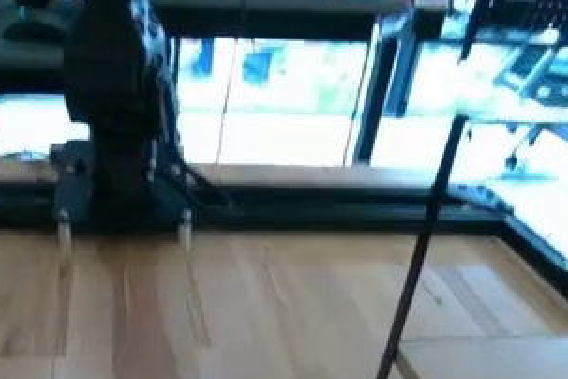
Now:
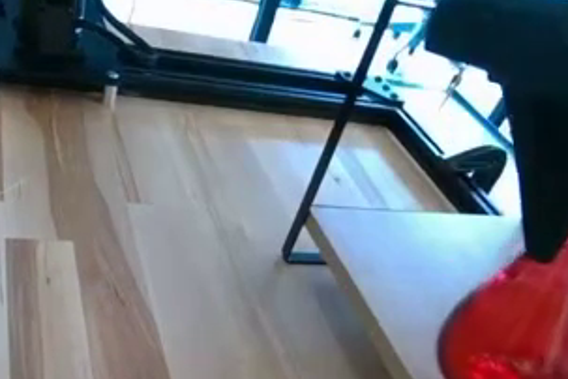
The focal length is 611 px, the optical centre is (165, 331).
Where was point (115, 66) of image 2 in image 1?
[189, 206]
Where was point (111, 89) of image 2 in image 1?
[185, 229]
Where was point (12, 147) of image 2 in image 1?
[81, 297]
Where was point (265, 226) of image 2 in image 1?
[352, 363]
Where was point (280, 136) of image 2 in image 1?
[371, 259]
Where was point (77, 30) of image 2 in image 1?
[149, 177]
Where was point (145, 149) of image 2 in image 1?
[219, 287]
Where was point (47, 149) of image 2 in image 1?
[116, 296]
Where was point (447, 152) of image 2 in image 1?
out of view
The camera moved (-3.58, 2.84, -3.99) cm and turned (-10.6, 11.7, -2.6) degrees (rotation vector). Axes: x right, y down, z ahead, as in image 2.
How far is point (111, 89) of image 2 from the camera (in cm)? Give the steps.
Same point in image 1: (185, 229)
Lens distortion: small
Without the rotation = (185, 229) rotated by (10.6, -11.7, 2.6) degrees = (64, 103)
Parallax in x = 64 - 111 = -47 px
Pixels from centre = 64 - 165 = -101 px
Depth = (focal length · move right - pixels from centre · move ahead) / parallax = (611 · (-3.58) - (-101) · (-3.99)) / (-47) = (-2187.38 - 402.99) / (-47) = -2590.37 / (-47) = 55.1 cm
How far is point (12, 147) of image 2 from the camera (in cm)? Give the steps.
Same point in image 1: (81, 297)
Lens distortion: small
Without the rotation = (81, 297) rotated by (10.6, -11.7, 2.6) degrees = (-52, 169)
Parallax in x = -52 - 12 = -64 px
Pixels from centre = -52 - 165 = -217 px
Depth = (focal length · move right - pixels from centre · move ahead) / parallax = (611 · (-3.58) - (-217) · (-3.99)) / (-64) = (-2187.38 - 865.83) / (-64) = -3053.21 / (-64) = 47.7 cm
